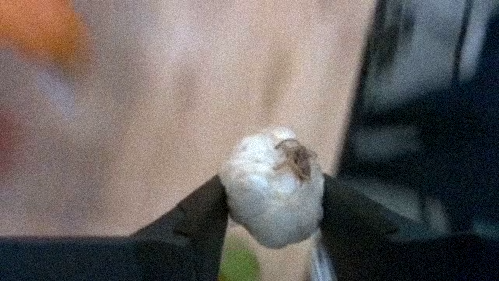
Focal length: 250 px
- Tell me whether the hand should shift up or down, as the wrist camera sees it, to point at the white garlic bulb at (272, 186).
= up
